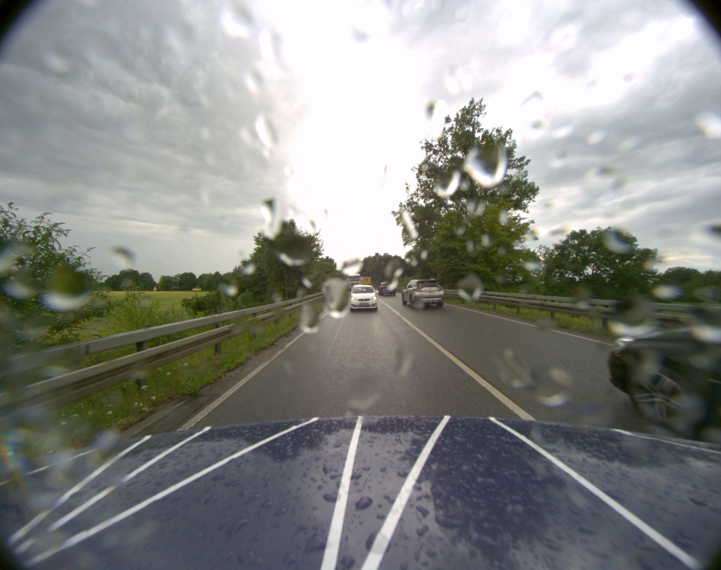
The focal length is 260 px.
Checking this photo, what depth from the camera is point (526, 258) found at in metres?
19.7

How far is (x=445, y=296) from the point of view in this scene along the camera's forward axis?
500 inches

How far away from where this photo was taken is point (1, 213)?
151 inches

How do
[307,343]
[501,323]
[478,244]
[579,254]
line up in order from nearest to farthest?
[307,343] < [501,323] < [478,244] < [579,254]

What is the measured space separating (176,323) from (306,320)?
519 centimetres

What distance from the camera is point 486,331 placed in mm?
8461

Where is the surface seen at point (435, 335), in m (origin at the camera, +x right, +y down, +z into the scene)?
(2.31, 1.58, 7.92)

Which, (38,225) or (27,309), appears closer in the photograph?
(27,309)

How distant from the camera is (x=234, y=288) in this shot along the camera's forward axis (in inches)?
1282

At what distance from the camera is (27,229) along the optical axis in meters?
3.96

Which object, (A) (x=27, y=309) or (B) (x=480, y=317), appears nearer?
(A) (x=27, y=309)

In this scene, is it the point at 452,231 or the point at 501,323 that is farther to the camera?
the point at 452,231

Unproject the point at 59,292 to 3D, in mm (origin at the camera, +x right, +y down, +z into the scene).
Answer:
(-4571, 108, 3870)

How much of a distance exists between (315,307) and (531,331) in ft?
40.9

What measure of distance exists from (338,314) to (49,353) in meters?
10.6

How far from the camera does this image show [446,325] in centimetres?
961

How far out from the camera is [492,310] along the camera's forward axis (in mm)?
13172

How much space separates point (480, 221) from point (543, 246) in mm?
26011

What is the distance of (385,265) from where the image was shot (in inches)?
3080

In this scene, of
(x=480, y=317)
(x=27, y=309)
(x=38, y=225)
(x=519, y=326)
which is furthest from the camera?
(x=480, y=317)

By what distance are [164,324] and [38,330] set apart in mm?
3206

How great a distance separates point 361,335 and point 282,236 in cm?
1987

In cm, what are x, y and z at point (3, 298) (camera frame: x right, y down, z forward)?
(-485, 19, 346)
